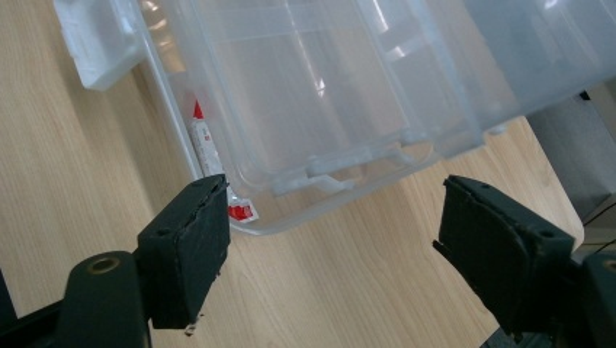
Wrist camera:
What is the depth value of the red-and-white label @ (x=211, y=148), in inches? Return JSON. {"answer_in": 9.8}
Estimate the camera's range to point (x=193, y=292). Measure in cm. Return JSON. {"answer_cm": 7.3}
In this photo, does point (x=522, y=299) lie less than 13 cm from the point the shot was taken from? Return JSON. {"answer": true}
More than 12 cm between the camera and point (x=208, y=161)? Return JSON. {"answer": true}
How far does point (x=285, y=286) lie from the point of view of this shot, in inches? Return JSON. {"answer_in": 10.3}
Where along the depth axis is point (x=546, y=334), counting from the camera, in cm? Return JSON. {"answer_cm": 6.9}
